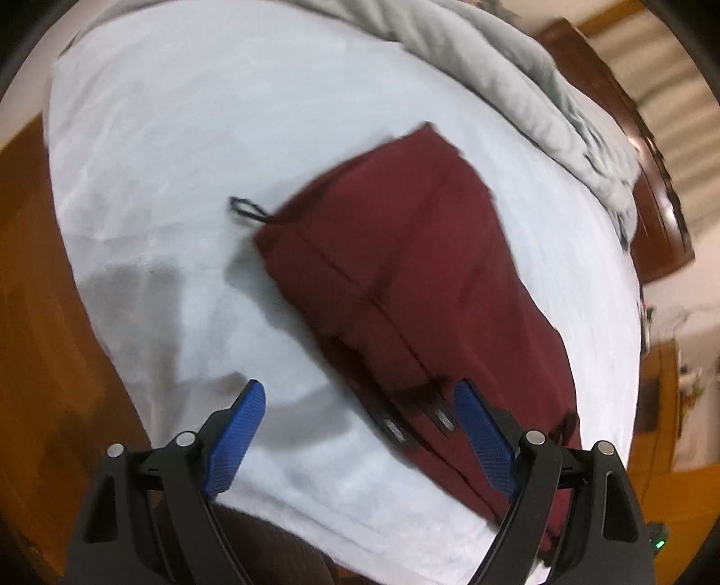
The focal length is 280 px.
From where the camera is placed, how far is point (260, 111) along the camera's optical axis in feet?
0.512

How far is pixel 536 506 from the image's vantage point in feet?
0.132

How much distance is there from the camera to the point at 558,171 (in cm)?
55.9

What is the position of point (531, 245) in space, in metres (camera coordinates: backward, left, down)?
(-0.307, -0.226, -0.080)

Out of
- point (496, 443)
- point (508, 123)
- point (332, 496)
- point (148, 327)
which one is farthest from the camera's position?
point (508, 123)

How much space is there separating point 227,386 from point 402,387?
0.286 ft

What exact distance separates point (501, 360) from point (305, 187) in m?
0.178

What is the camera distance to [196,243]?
0.128 m

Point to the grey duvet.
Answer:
[518, 77]

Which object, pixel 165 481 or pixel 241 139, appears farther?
pixel 241 139

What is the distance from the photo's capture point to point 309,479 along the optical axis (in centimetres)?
12.7

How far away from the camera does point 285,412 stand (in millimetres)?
133

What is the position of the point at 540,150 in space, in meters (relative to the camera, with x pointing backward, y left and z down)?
(-0.518, -0.467, -0.399)

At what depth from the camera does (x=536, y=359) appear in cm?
19.8

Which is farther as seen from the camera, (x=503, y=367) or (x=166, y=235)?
(x=503, y=367)

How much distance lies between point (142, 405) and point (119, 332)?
0.124 feet

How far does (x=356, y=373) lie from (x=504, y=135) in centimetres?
50.4

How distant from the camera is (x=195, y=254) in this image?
127 millimetres
